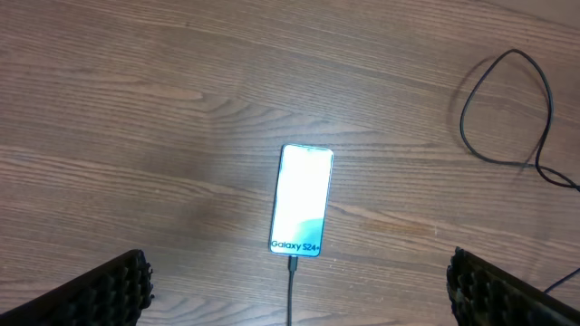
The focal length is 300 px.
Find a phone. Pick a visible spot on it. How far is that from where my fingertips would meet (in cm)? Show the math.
Where the fingertips would meet: at (287, 267), depth ~ 9.5 cm
Phone: at (303, 188), depth ~ 42.6 cm
Forward = object depth - fingertip depth = 42.6 - 9.5 = 33.1 cm
Right of the fingertips ~ 1.9 cm
Down from the fingertips ~ 0.3 cm
Distance = sqrt(forward**2 + right**2 + down**2) = sqrt(33.1**2 + 1.9**2 + 0.3**2) = 33.2 cm
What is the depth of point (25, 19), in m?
0.383
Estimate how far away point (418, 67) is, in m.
0.470
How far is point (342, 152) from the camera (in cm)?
44.5
